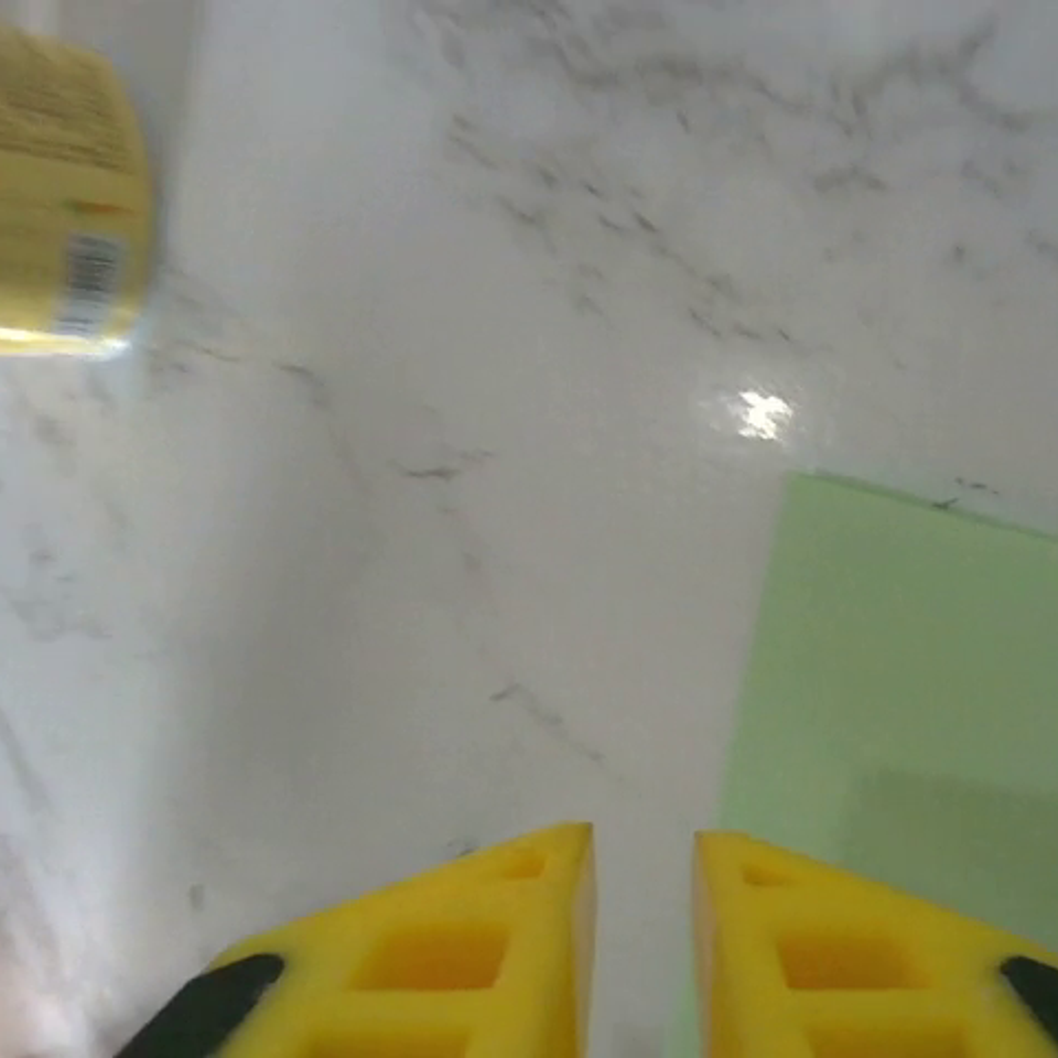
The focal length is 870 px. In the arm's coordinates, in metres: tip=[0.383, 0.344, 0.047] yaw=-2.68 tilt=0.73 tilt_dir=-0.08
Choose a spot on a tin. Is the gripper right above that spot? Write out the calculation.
Tin: at (36, 188)
Spot straight below the gripper: (776, 794)
Offset right in the image ≈ -0.156 m
Offset up in the image ≈ 0.101 m
Image right, in the arm's axes = (cos(yaw), sin(yaw)) = (cos(-2.68), sin(-2.68)) = (-0.895, -0.445)
Image up, in the arm's axes = (-sin(yaw), cos(yaw)) = (0.445, -0.895)
Move = offset right × image right + offset up × image up = -0.156 × (-0.895, -0.445) + 0.101 × (0.445, -0.895) = (0.185, -0.021) m
Target = tip + move = (0.383, 0.344) + (0.185, -0.021) = (0.568, 0.323) m
Distance to move = √(0.185² + (-0.021)²) = 0.186 m
Lined up (within 0.02 m)? 0.186 ≥ 0.02, so no
